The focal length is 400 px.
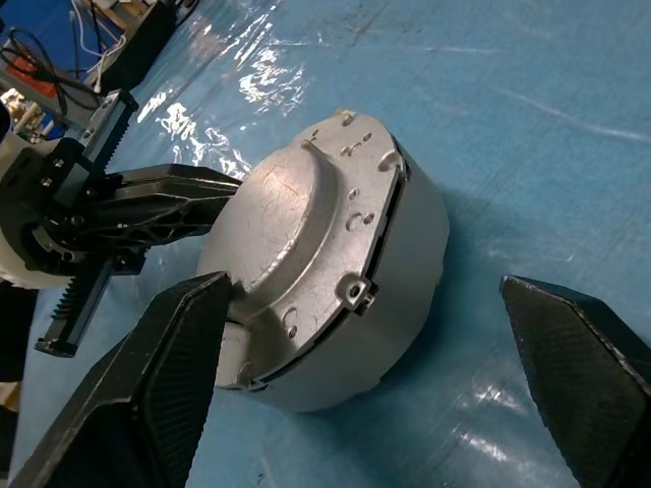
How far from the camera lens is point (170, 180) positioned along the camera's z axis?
14.7 cm

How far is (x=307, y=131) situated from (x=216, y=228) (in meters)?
0.045

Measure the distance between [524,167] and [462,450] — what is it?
85mm

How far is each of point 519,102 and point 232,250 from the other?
11.1 cm

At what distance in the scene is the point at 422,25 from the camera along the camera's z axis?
20.2 centimetres

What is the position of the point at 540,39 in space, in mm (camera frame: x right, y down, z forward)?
(82, -78, 148)

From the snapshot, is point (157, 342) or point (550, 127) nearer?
point (157, 342)

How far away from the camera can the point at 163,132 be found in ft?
1.338

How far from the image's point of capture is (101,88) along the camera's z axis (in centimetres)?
63.1

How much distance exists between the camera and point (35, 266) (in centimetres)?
17.0

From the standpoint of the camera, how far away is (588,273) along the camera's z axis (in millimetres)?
100

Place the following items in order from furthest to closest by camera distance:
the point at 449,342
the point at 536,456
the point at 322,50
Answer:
the point at 322,50 → the point at 449,342 → the point at 536,456

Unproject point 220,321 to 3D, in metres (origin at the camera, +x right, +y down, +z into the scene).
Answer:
(-0.023, 0.017, 0.092)

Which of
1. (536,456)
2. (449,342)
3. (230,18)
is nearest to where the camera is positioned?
(536,456)

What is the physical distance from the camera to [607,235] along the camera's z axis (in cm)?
10.2

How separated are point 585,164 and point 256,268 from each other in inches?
3.84

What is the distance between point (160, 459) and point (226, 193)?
0.314ft

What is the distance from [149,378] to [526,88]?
14.8cm

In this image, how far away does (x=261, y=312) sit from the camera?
10.3 centimetres

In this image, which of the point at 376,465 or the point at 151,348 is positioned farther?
the point at 376,465

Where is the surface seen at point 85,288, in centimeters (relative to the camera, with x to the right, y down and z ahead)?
(-10.1, 1.8, 17.0)

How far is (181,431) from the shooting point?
7.1 cm

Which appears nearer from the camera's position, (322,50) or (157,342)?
(157,342)
